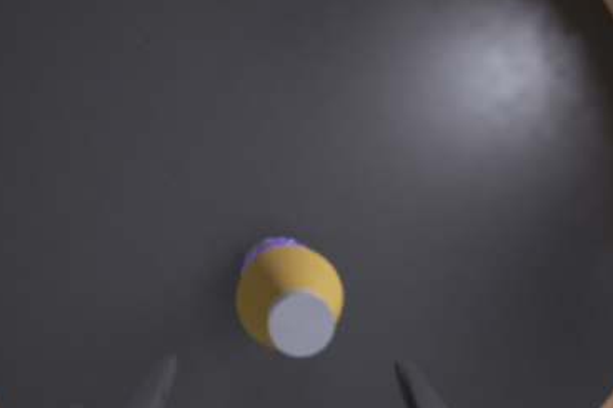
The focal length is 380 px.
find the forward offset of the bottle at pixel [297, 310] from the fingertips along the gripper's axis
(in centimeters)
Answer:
2.8 centimeters.
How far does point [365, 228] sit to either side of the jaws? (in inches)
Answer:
Right 3.0 inches.
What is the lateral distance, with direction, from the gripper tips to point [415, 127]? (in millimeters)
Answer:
Right 132 millimeters.
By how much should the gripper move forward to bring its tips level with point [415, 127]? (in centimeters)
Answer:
27.0 centimeters.
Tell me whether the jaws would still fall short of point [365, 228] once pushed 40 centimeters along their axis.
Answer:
No.
